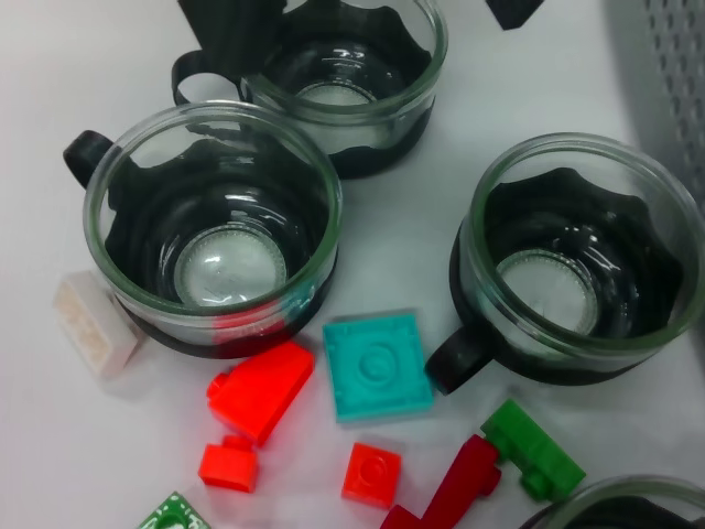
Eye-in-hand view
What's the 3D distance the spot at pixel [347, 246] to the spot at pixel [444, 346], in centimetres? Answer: 5.8 cm
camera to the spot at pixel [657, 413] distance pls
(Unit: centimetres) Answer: 22.6 cm
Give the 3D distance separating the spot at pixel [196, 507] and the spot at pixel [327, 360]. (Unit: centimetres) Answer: 5.9 cm
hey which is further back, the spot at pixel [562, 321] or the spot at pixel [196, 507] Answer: The spot at pixel [562, 321]
